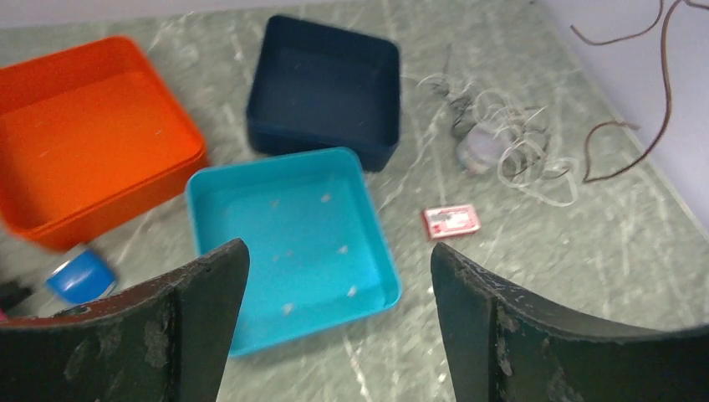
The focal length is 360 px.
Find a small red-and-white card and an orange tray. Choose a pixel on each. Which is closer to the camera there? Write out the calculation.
Small red-and-white card: at (451, 221), depth ≈ 45.4 cm
Orange tray: at (104, 150), depth ≈ 40.5 cm
Compare the depths: 40.5 < 45.4
Closer: orange tray
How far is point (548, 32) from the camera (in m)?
0.699
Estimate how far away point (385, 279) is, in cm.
39.9
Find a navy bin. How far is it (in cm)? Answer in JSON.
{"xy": [326, 90], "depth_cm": 51.3}
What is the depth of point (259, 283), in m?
0.385
